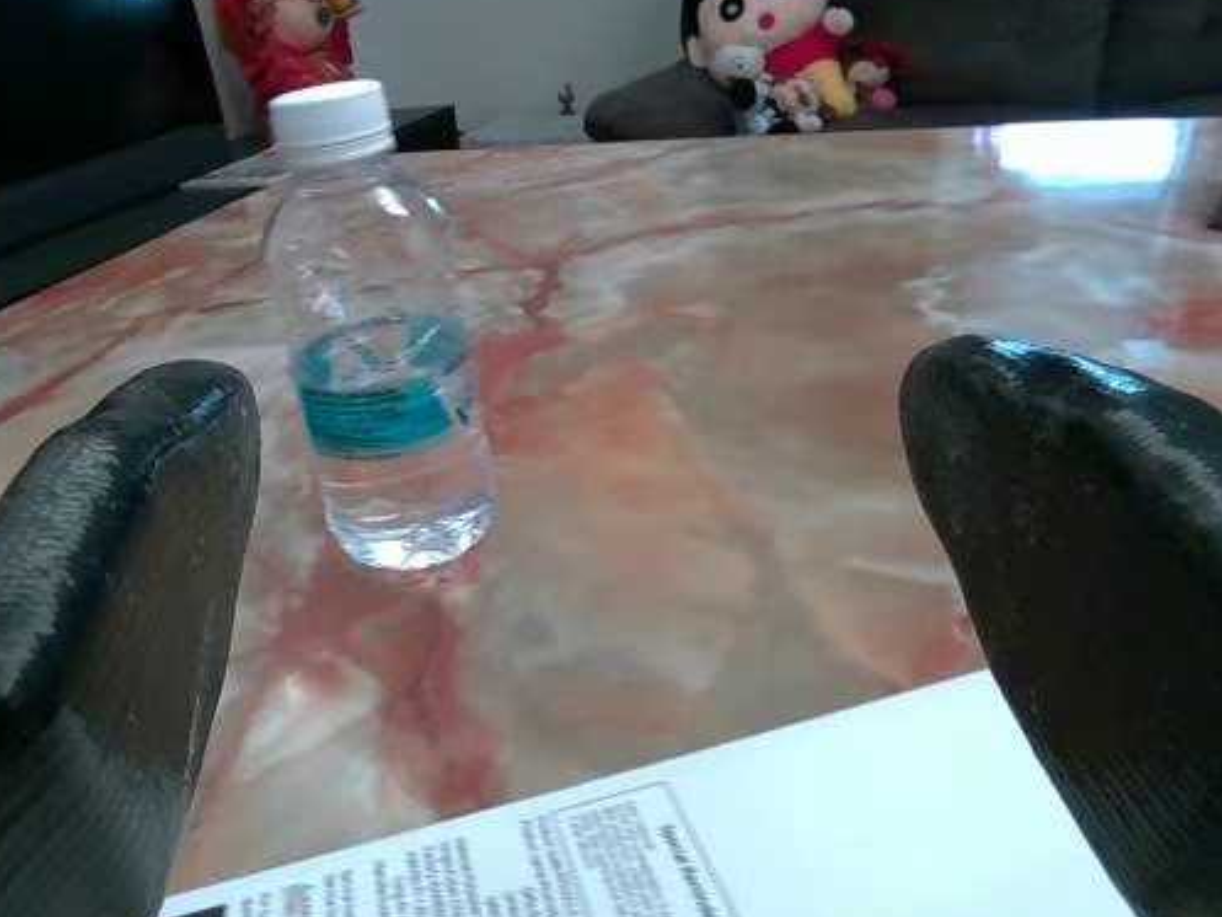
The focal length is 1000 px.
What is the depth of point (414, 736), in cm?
24.0
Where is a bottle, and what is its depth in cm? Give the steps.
Position in the image: (362, 264)
Edge pixels: (326, 88), (422, 567)
Apparent span = √((422 - 326)² + (567 - 88)²) = 489 px
True span ≈ 13.6 cm
Depth = focal length · true span / apparent span = 1000 · 13.6 / 489 = 27.8 cm
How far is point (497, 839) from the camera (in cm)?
20.8
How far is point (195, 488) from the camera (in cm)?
8.0
